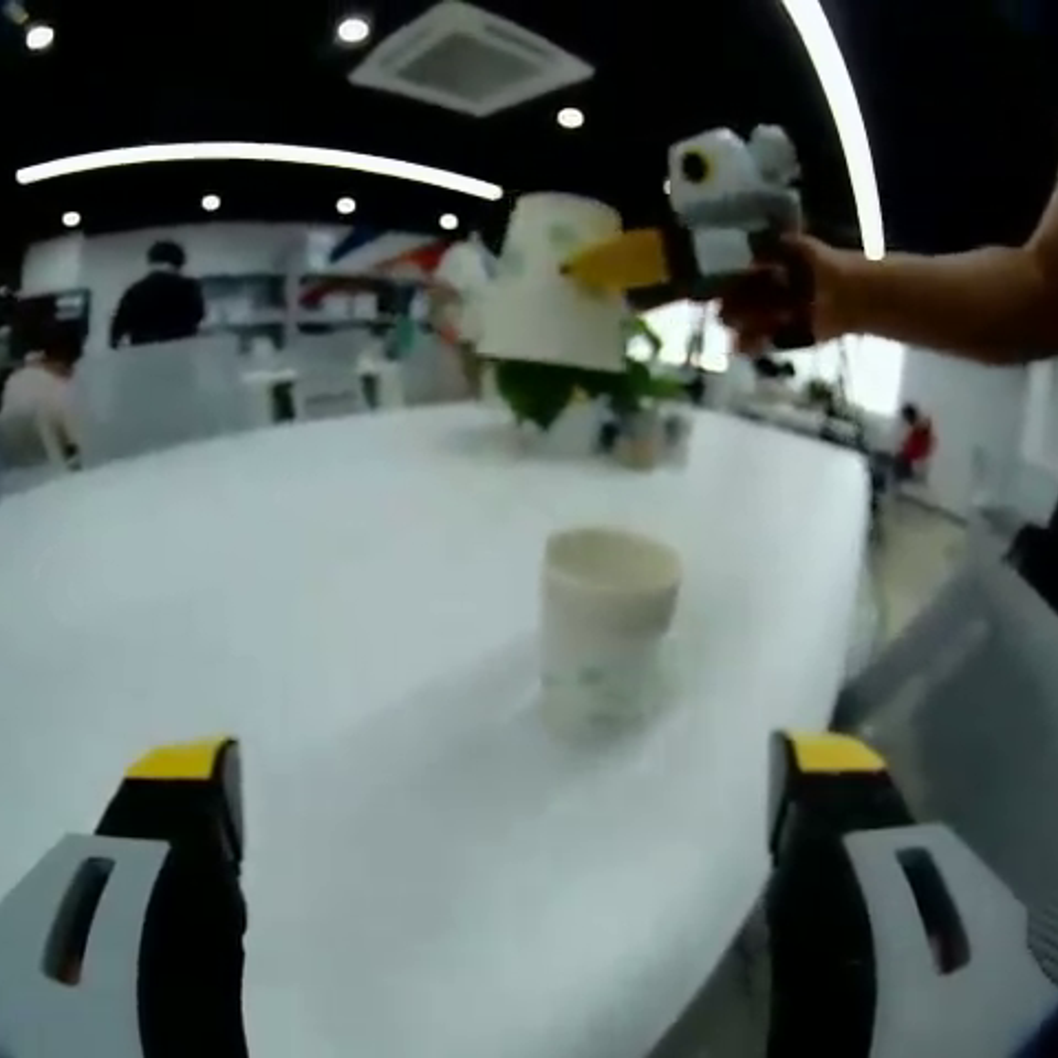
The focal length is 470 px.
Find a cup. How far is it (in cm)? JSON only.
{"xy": [580, 651], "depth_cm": 22.7}
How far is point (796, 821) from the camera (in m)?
0.063
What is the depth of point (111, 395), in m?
0.785
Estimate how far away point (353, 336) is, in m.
2.819
